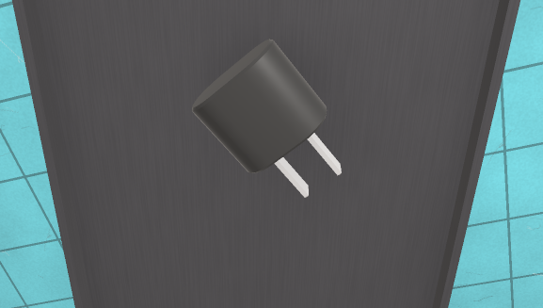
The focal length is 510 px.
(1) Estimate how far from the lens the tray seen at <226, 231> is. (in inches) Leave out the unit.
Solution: 7.2
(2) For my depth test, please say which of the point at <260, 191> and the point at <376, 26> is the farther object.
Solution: point at <260, 191>
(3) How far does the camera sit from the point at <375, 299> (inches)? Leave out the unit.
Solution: 7.5
